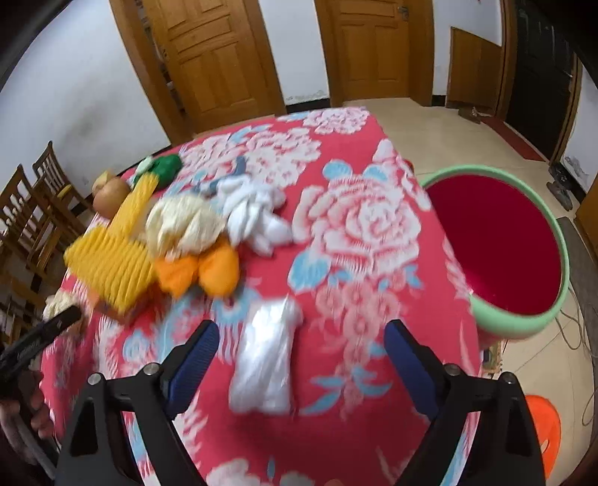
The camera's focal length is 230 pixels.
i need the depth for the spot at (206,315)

It's 6.5 inches away.

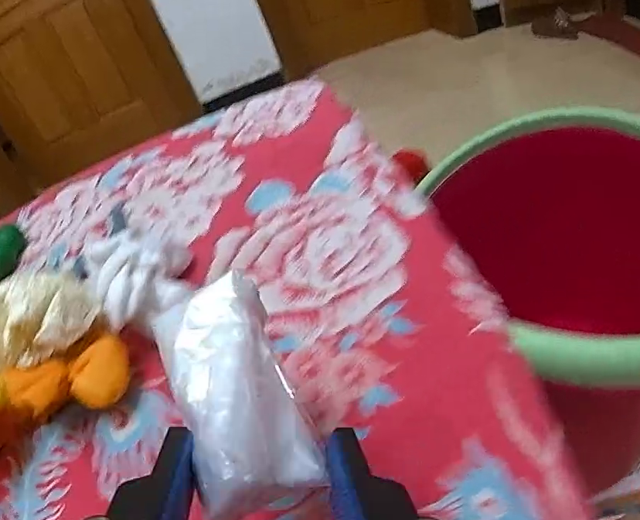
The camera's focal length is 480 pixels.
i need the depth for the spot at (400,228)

It's 10.1 inches away.

